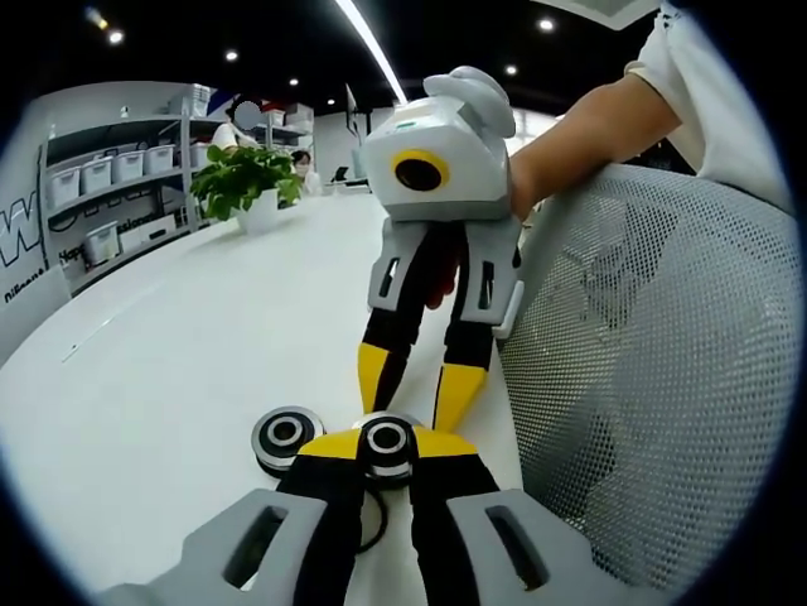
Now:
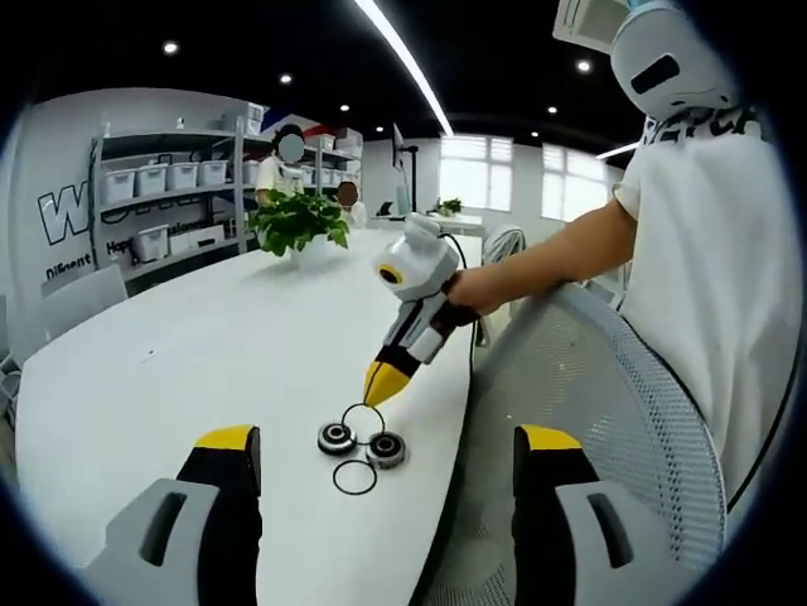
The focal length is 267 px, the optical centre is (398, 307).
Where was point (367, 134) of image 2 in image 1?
[318, 109]
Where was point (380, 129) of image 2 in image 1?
[331, 102]
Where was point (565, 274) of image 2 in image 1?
[603, 154]
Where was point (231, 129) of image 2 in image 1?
[177, 112]
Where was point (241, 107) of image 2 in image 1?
[186, 90]
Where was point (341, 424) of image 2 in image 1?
[294, 413]
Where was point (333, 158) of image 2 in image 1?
[284, 134]
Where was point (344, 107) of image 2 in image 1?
[293, 81]
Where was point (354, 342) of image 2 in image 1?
[313, 289]
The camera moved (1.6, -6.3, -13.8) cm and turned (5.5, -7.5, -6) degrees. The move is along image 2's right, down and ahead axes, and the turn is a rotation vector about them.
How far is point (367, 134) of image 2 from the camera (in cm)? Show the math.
Same point in image 1: (318, 109)
Lens distortion: too large to triangulate
Depth by eye ≈ 518.3 cm
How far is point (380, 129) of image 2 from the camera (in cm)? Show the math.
Same point in image 1: (331, 102)
Lens distortion: too large to triangulate
Depth by eye ≈ 485.8 cm
